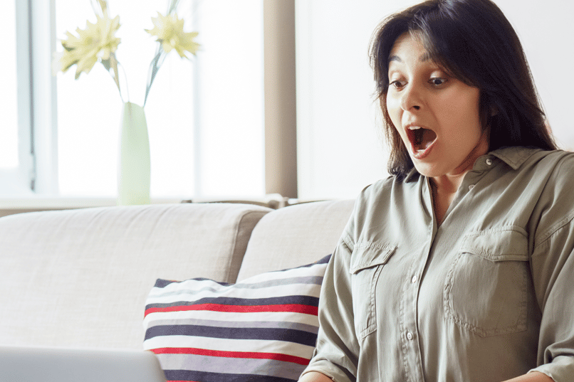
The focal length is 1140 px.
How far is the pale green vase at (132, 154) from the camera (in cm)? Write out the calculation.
Opposite edges: (134, 103), (134, 204)
Real size ≈ 27.3 cm
Apparent size = 204 - 103 = 101 px
Distance from the camera = focal length · real size / apparent size = 1140 · 27.3 / 101 = 308.1 cm
